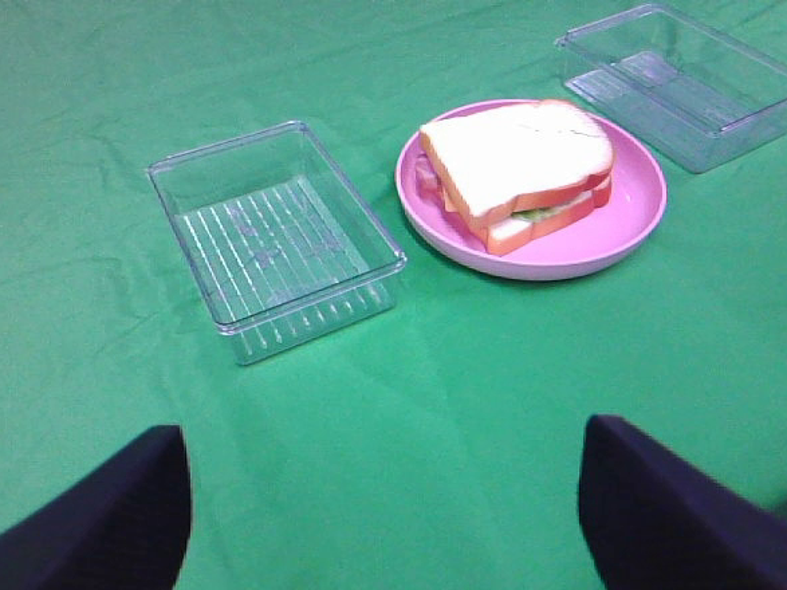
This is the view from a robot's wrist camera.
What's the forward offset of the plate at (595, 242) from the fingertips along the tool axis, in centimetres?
38.9 cm.
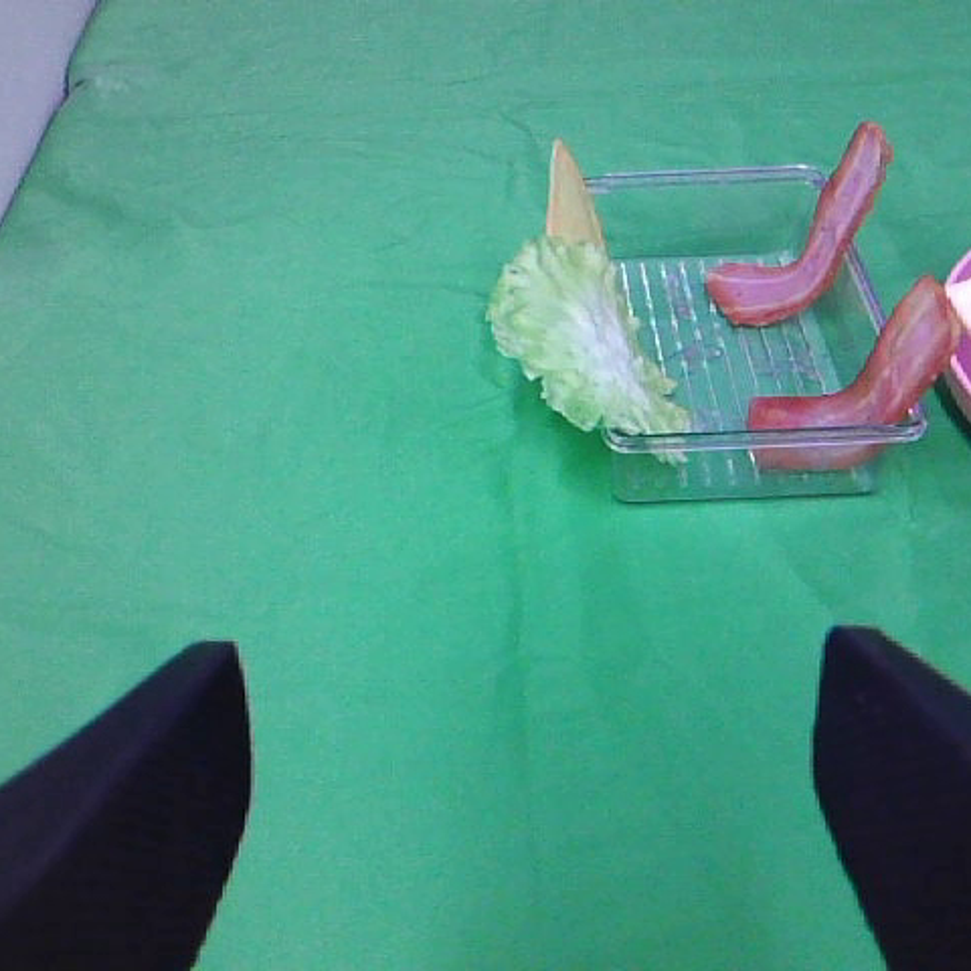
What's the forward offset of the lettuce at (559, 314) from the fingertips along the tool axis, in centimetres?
32.6 cm.
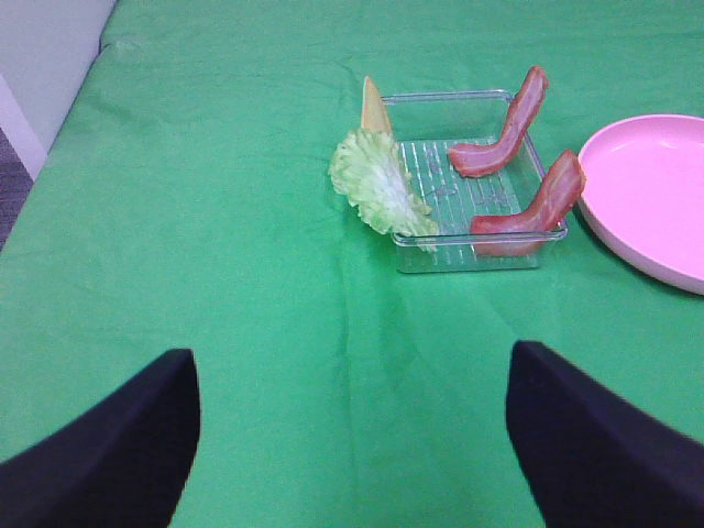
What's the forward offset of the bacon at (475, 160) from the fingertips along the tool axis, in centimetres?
42.0 cm.
